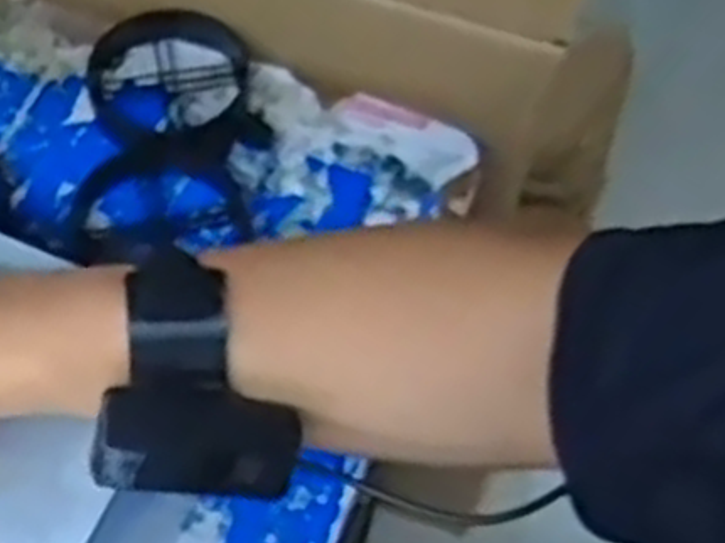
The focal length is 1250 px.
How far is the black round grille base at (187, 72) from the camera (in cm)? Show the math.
Opposite edges: (86, 80), (248, 80)
Physical span ≈ 10.1 cm
Span in pixels = 248 - 86 = 162 px
Depth = focal length * physical span / span in pixels = 1250 * 10.1 / 162 = 77.9 cm
